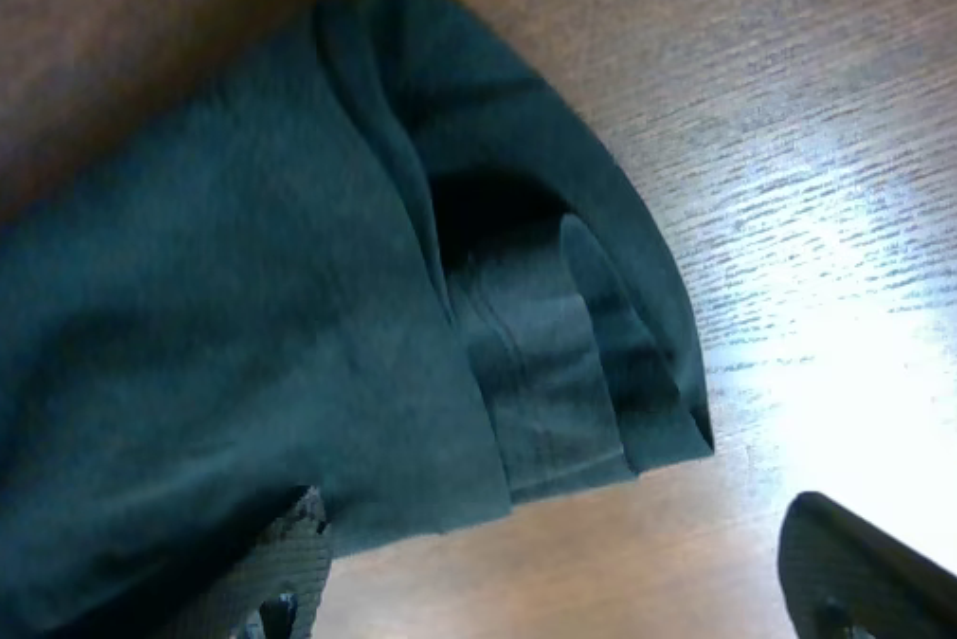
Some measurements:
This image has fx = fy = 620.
the black garment near (342,298) lateral position vs fingertips ... left 5.1 cm
end effector advance needed to reach the black garment near (342,298) ... 6.3 cm
required vertical fingertip shift to the black garment near (342,298), wrist frame ... up 0.9 cm
